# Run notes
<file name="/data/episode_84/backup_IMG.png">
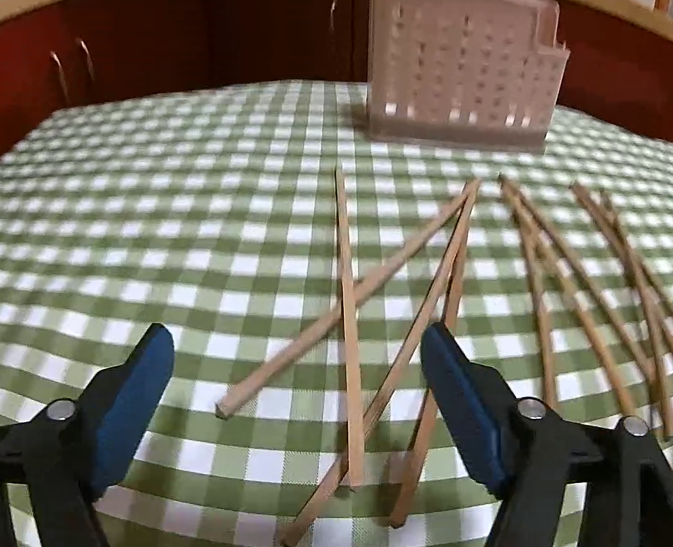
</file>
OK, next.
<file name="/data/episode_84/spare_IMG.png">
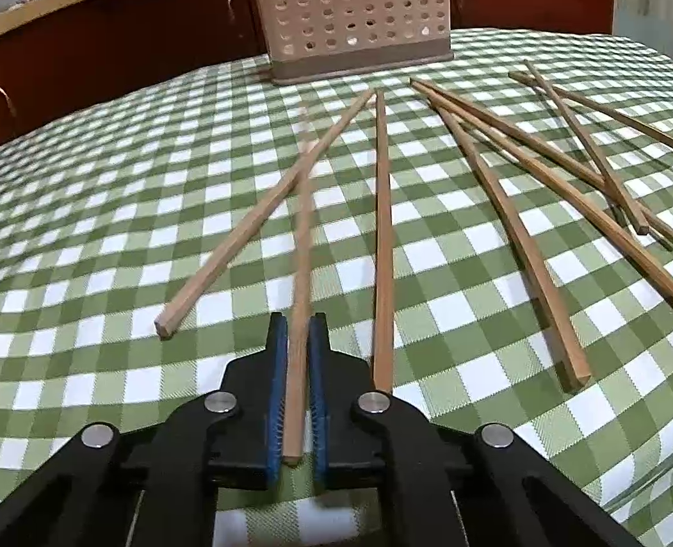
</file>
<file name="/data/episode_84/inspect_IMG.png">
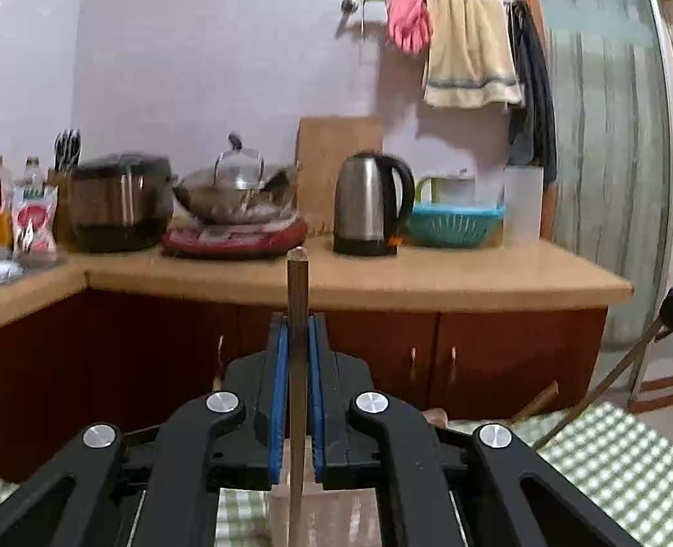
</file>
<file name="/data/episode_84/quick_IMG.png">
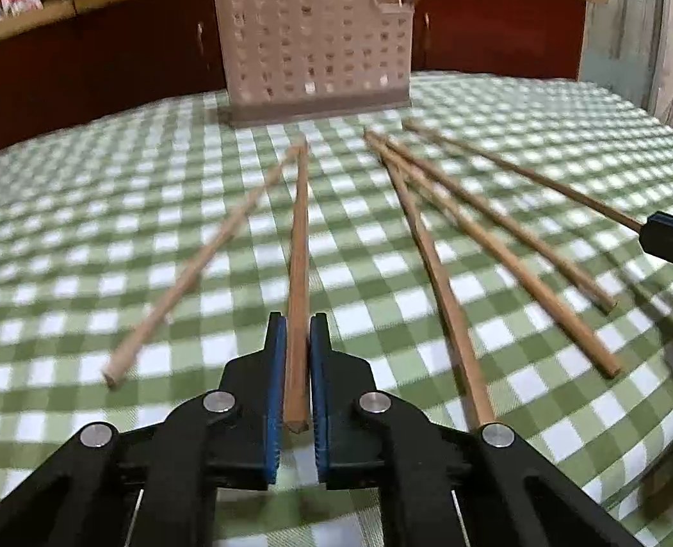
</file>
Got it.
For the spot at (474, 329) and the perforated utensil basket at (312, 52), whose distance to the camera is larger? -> perforated utensil basket at (312, 52)
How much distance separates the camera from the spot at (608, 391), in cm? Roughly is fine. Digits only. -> 14
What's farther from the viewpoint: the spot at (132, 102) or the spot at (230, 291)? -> spot at (132, 102)
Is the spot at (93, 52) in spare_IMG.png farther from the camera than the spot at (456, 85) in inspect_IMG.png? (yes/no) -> No
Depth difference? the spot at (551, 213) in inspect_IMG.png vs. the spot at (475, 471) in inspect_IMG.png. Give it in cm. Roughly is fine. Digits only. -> 106
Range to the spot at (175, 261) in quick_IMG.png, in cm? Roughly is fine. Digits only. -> 20
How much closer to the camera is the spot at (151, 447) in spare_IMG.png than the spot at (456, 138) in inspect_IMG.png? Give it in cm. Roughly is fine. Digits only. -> 107
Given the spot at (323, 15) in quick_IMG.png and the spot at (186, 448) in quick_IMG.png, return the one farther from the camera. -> spot at (323, 15) in quick_IMG.png
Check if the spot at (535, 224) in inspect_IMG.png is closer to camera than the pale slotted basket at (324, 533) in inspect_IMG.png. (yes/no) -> No
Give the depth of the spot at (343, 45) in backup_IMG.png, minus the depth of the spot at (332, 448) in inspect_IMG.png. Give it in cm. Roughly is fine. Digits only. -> 62
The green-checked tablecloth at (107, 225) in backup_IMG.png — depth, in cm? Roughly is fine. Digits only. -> 24
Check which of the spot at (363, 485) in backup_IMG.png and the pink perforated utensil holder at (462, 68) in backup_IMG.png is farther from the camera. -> pink perforated utensil holder at (462, 68) in backup_IMG.png
